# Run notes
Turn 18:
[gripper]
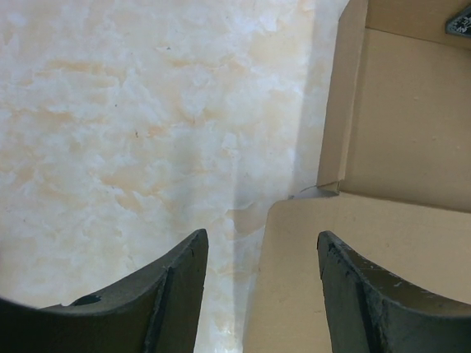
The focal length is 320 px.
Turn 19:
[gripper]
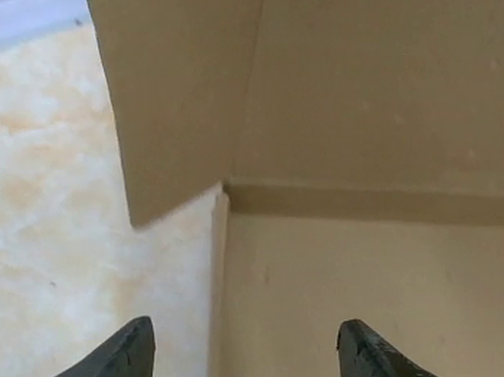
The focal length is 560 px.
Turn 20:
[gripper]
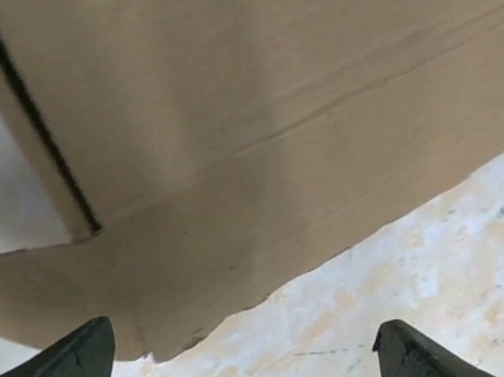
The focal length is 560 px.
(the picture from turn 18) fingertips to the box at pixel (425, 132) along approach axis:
0.19m
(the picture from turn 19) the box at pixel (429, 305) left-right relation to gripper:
right
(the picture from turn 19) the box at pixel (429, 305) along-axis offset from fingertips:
0.13m
